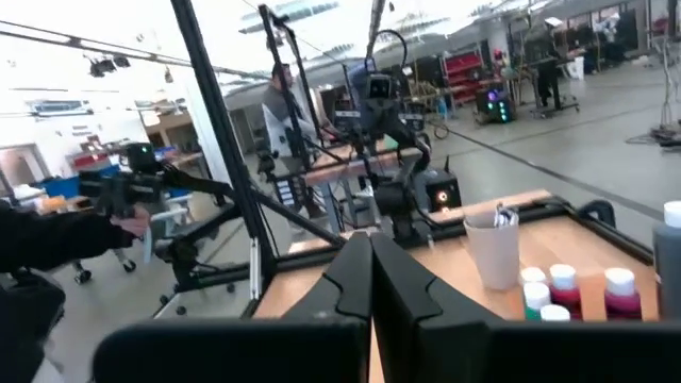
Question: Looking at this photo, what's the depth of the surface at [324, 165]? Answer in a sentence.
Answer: The camera is separated from the surface at [324, 165] by 91.8 inches.

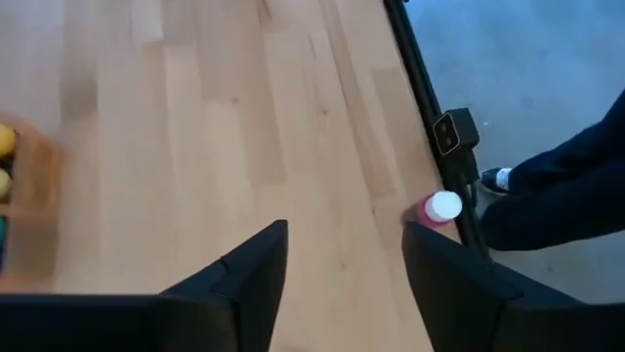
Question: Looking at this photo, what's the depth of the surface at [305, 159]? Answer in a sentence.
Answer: The camera is separated from the surface at [305, 159] by 15.9 inches.

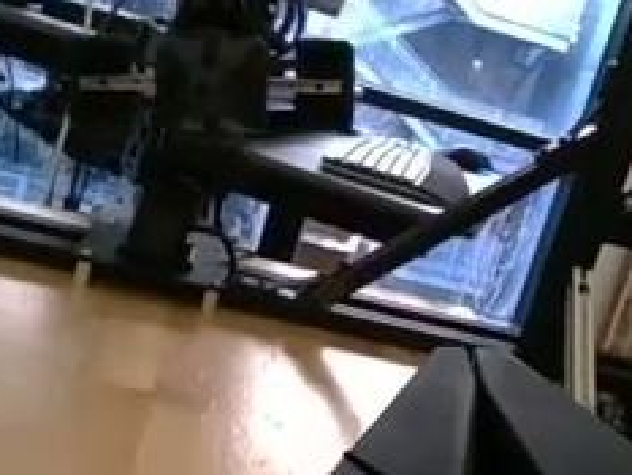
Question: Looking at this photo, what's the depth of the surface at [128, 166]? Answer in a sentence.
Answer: The camera is separated from the surface at [128, 166] by 29.1 inches.

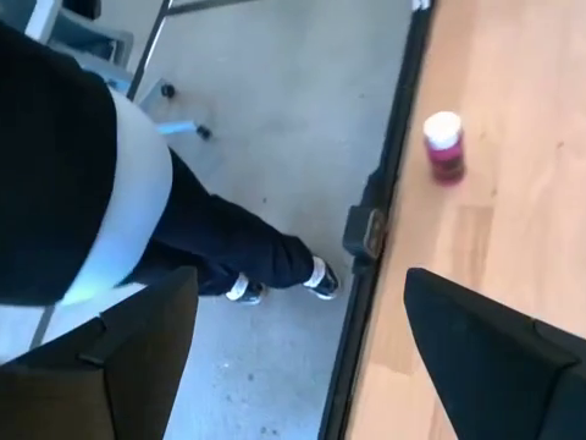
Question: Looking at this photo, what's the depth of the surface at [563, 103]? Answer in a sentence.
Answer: The camera is separated from the surface at [563, 103] by 16.4 inches.

